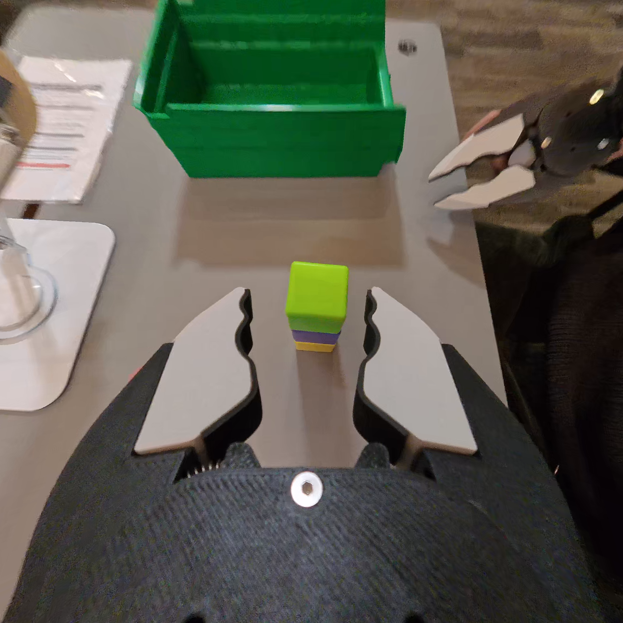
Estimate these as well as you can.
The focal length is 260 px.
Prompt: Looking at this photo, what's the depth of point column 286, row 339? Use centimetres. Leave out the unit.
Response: 29.8

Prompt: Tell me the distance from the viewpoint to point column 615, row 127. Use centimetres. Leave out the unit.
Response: 23.1

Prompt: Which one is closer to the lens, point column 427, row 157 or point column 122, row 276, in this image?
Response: point column 122, row 276

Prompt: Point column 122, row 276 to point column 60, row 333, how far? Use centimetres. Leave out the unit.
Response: 8.8

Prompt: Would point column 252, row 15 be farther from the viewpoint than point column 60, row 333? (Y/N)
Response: Y.

